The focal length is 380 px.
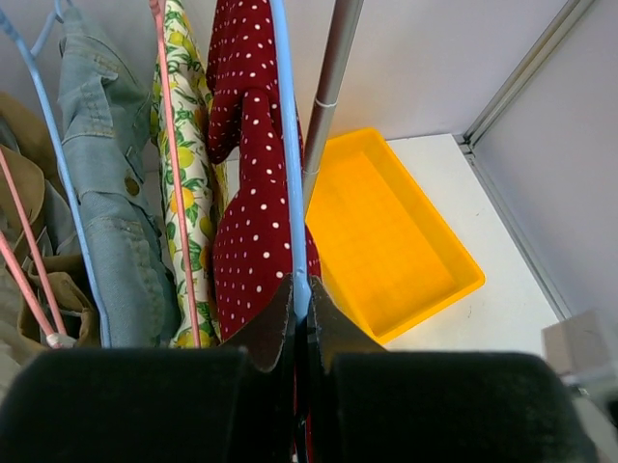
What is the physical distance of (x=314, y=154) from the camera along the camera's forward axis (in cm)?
40.5

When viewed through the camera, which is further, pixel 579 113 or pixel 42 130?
pixel 579 113

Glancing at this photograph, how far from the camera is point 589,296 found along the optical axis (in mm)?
721

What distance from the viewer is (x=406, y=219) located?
73.4cm

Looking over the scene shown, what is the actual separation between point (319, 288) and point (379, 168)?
0.674 meters

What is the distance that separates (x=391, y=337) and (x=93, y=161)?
18.57 inches

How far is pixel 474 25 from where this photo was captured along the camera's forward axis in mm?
610

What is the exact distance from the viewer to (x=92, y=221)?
0.937 feet

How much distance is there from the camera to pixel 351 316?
0.597m

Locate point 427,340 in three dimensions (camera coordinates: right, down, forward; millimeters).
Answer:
(198, 178, 635)

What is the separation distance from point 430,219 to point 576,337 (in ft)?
1.852

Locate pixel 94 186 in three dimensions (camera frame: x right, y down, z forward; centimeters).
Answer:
(-17.2, -3.8, 29.6)

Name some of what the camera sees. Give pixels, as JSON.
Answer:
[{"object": "skirt", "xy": [253, 222]}, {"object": "blue hanger", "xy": [291, 145]}, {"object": "floral garment", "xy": [194, 174]}]

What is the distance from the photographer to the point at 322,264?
25.43 inches

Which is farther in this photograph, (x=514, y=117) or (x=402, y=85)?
(x=514, y=117)

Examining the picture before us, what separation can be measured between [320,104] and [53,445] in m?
0.342

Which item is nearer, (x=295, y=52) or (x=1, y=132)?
(x=1, y=132)

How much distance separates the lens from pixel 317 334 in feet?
0.285
